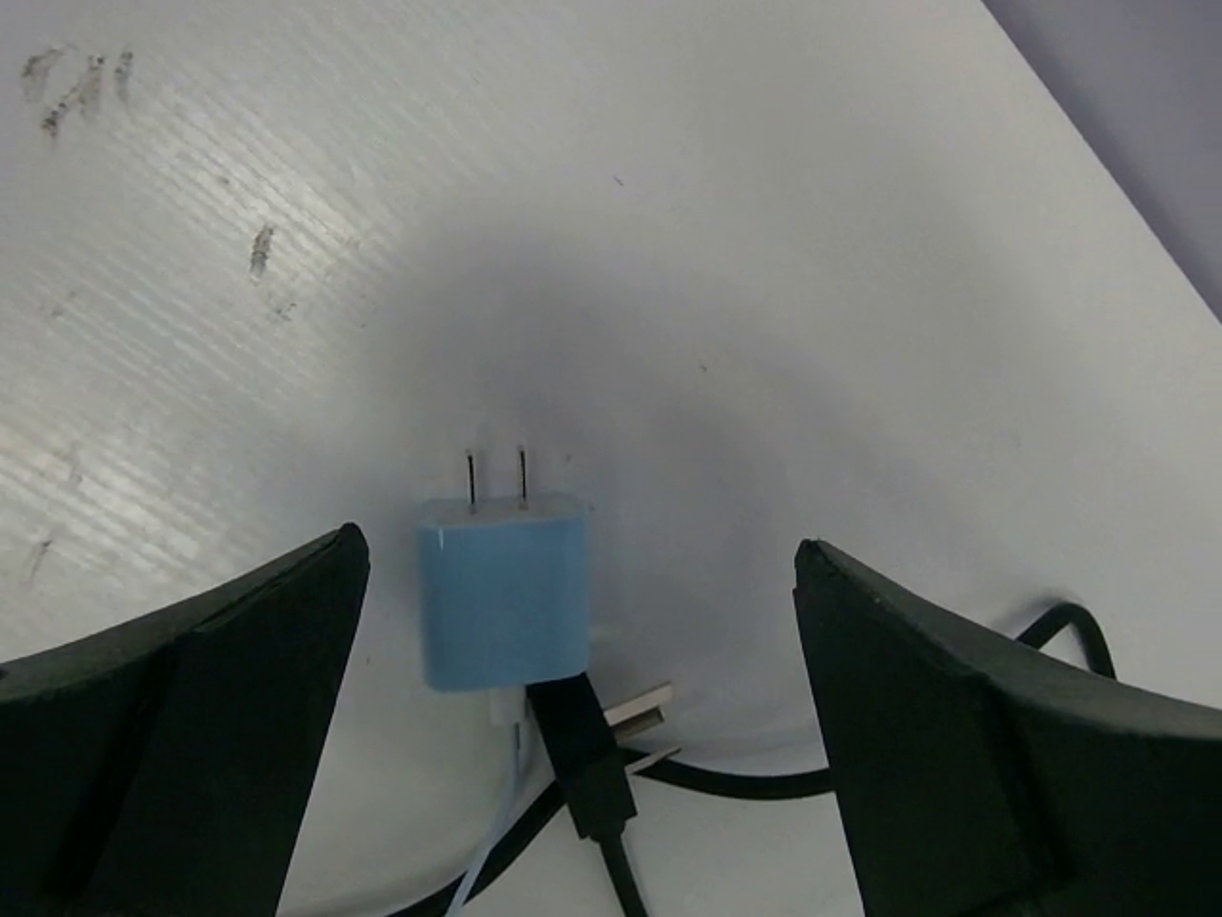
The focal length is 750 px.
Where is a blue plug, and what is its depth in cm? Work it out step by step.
Position in the image: (503, 562)
Endpoints: (500, 498), (510, 685)
Size in the image = sqrt((510 - 500)^2 + (685 - 498)^2) = 187 px
Actual size: about 4.5 cm
Depth = focal length * actual size / size in the image = 750 * 4.5 / 187 = 18.0 cm
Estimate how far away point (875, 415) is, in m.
0.216
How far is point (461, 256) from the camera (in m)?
0.180
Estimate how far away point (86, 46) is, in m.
0.154
